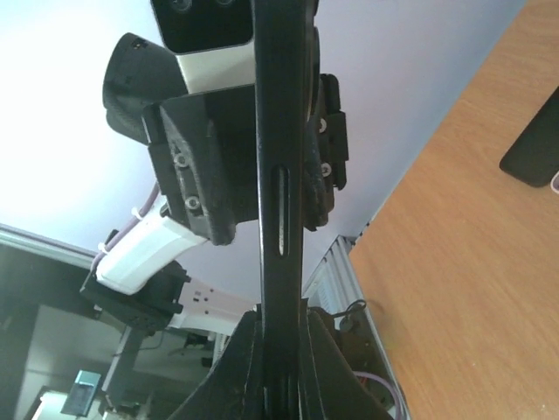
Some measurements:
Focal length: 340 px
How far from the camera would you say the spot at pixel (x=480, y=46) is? roughly 64.1 cm
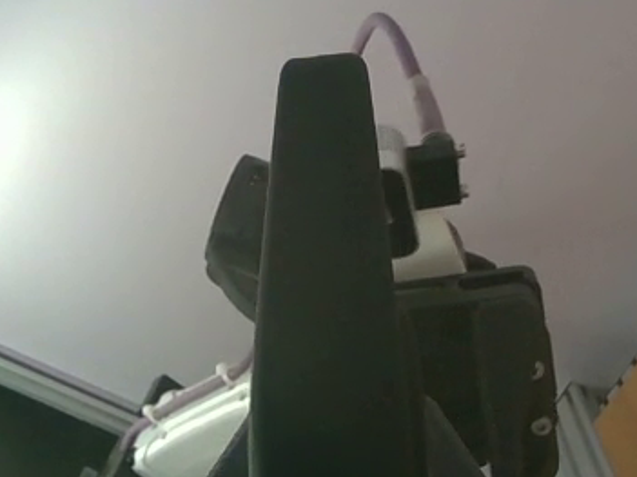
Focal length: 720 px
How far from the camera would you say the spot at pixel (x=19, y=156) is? roughly 79.0 cm
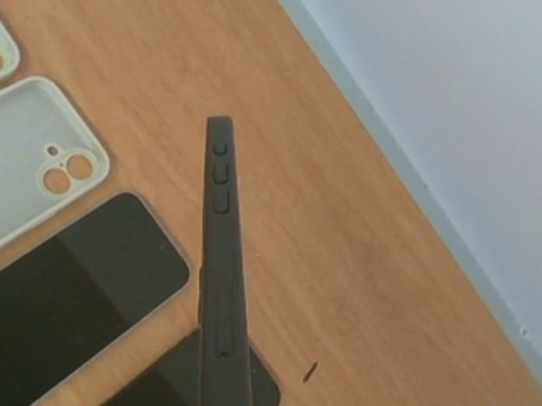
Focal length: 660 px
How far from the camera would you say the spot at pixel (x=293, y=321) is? roughly 44.1 cm
